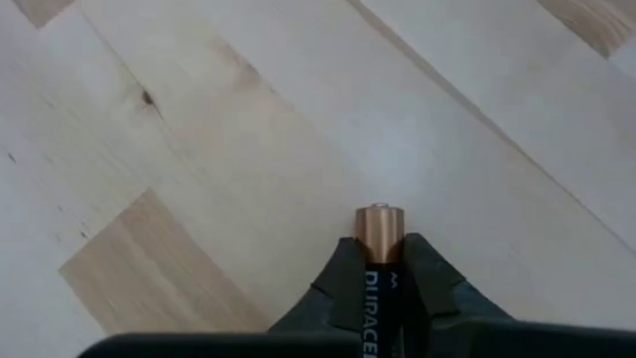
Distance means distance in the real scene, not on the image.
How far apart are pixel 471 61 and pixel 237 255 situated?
0.322 feet

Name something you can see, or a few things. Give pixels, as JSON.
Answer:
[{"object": "Duracell battery", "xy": [375, 285]}]

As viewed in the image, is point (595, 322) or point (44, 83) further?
point (44, 83)

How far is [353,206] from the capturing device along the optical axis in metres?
0.12

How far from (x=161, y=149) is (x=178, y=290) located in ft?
0.15

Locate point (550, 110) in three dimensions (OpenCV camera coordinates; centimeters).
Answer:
(7.4, -2.2, 11.7)

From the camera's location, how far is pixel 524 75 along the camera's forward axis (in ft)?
0.40

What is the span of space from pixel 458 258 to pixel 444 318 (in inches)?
2.15

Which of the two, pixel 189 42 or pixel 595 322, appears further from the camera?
pixel 189 42

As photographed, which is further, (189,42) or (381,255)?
(189,42)

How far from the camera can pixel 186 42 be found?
132 mm

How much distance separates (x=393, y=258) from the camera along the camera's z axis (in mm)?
95

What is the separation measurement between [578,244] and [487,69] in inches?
2.40

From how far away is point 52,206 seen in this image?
124 millimetres

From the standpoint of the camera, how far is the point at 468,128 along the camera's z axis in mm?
118

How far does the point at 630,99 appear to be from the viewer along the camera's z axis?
0.381 feet

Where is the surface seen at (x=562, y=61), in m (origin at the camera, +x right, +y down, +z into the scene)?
(0.079, -0.038, 0.120)

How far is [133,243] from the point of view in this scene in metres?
0.12
